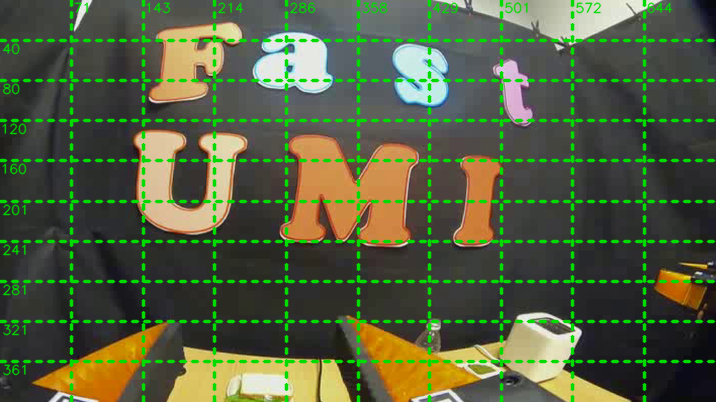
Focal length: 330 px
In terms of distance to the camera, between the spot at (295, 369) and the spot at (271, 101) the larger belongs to the spot at (271, 101).
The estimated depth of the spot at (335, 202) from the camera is 84.6 centimeters.
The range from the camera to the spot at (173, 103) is 74.5 centimeters.
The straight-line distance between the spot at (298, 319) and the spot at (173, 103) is 77.1 centimeters.
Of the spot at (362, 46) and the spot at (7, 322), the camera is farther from the spot at (362, 46).
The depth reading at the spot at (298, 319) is 82.7 centimeters.
